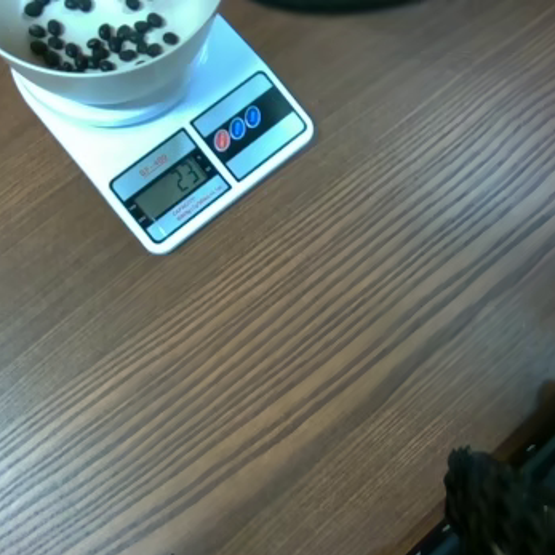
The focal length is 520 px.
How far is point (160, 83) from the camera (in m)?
0.320
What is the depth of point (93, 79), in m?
0.283
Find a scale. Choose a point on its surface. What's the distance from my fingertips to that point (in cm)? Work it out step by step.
Where the fingertips would meet: pixel (212, 473), depth: about 9.5 cm
Scale: pixel (171, 157), depth: about 36.2 cm
Ahead = object depth - fingertip depth = 36.2 - 9.5 = 26.7 cm
Right of the fingertips: about -3.1 cm
Down from the fingertips: about -12.6 cm
Distance = sqrt(ahead^2 + right^2 + down^2) = sqrt(26.7^2 + (-3.1)^2 + (-12.6)^2) = 29.7 cm
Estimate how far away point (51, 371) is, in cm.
35.7
